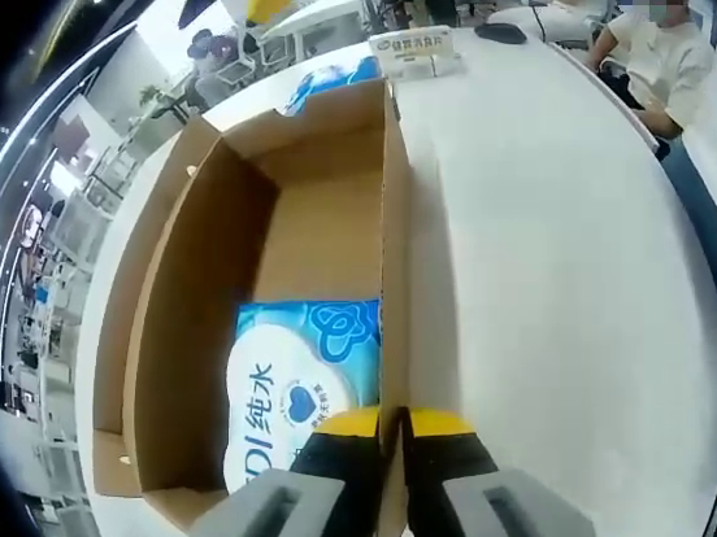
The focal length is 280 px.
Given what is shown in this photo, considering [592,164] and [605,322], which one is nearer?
[605,322]

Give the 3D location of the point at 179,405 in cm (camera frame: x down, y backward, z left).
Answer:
(9.1, -14.5, 12.9)

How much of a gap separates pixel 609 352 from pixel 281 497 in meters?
0.193

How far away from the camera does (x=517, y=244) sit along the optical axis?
0.169m

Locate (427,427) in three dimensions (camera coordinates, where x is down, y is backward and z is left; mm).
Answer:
(53, -78, -22)

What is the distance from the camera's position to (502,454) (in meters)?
0.117

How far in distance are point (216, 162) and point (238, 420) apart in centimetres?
19.9

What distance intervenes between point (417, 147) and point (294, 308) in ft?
0.620

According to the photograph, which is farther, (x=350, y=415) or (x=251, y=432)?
(x=251, y=432)

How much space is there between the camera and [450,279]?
0.176m

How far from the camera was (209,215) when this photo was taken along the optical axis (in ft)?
0.647

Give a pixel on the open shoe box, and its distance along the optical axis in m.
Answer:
[203,321], 0.181 m

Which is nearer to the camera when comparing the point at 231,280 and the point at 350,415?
the point at 350,415

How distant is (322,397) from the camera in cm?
10.9

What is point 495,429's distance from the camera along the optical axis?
125 mm

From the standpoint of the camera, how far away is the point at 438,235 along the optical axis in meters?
0.193

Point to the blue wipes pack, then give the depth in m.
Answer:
[298,385], 0.115 m

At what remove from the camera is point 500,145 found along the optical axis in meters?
0.211

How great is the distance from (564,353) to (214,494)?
25.9 centimetres
